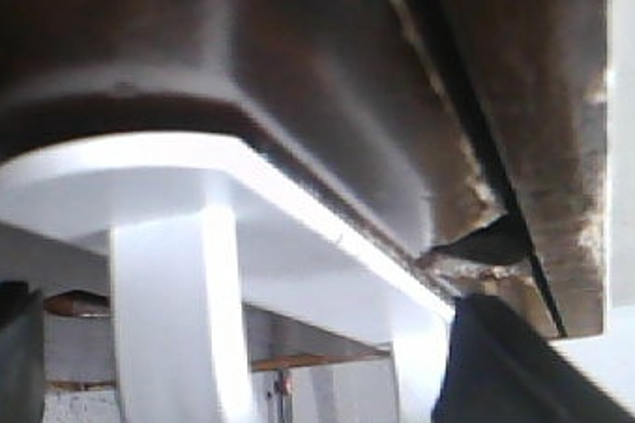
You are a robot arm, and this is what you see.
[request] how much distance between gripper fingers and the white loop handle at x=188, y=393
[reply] 15mm
